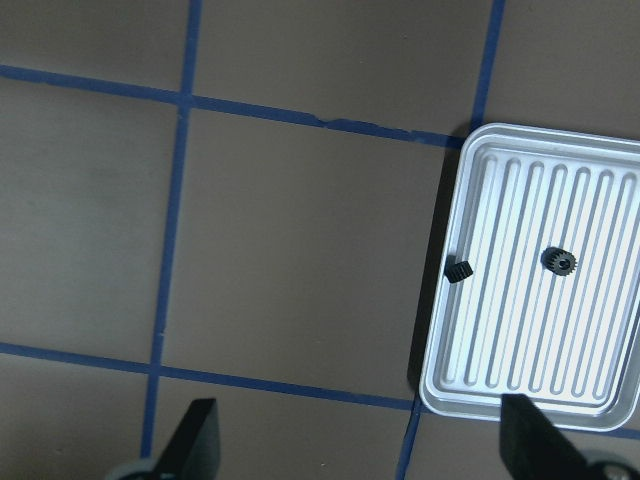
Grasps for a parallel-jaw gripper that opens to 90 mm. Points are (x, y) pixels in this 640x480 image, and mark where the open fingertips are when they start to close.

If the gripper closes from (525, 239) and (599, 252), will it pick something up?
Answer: No

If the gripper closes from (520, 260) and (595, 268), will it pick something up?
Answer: Yes

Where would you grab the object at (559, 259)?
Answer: [[547, 283], [571, 239]]

